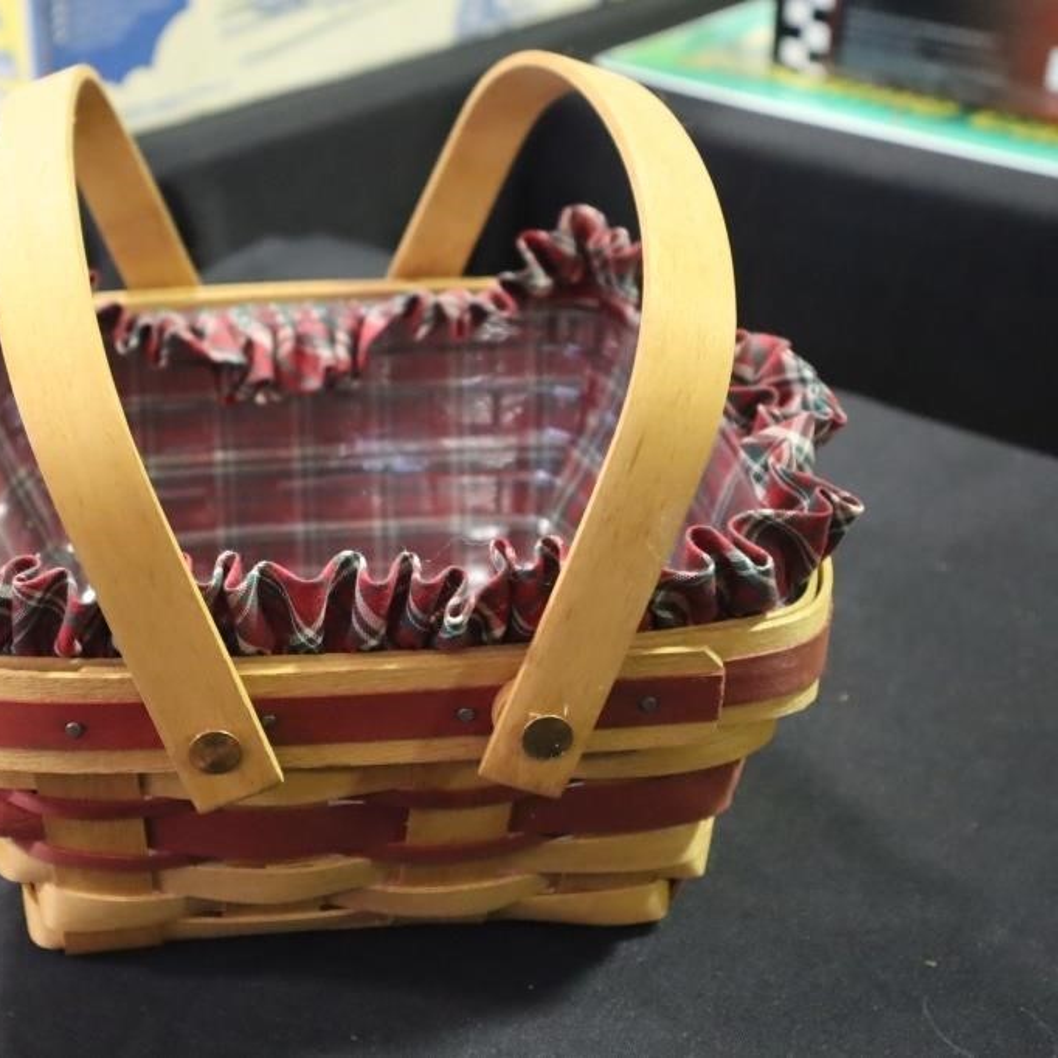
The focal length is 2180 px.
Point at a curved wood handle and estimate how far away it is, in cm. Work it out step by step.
Location: (652, 402)
Edge pixels: (570, 777), (588, 65)
Apparent size = sqrt((588 - 570)^2 + (777 - 65)^2) = 712 px
Real size ≈ 15.3 cm
Distance from the camera = focal length * real size / apparent size = 2180 * 15.3 / 712 = 46.8 cm
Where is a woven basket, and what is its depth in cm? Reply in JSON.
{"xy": [334, 688], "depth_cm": 48.0}
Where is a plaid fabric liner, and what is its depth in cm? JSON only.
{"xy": [337, 461], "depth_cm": 67.7}
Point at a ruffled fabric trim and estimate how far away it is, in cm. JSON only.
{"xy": [351, 580], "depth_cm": 47.8}
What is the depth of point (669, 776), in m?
0.510
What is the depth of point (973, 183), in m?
0.812
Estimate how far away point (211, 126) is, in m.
0.866
